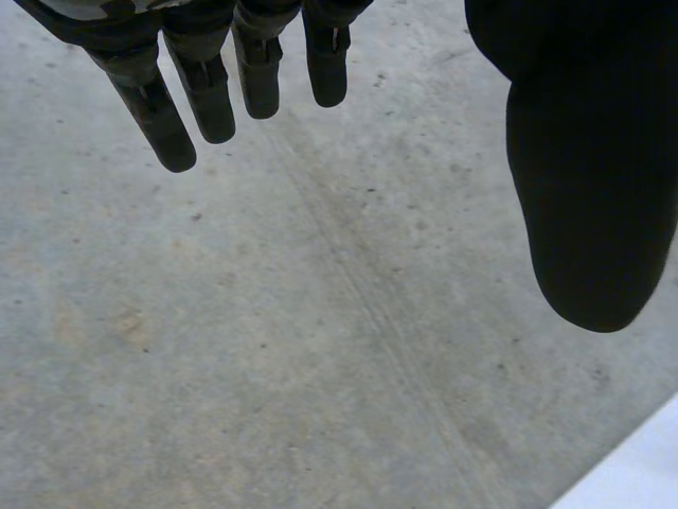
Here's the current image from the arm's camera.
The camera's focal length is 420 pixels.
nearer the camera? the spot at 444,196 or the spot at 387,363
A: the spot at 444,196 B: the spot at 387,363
B
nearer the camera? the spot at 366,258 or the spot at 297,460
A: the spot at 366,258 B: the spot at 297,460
B
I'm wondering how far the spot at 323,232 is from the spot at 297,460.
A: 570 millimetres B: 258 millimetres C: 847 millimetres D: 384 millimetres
B
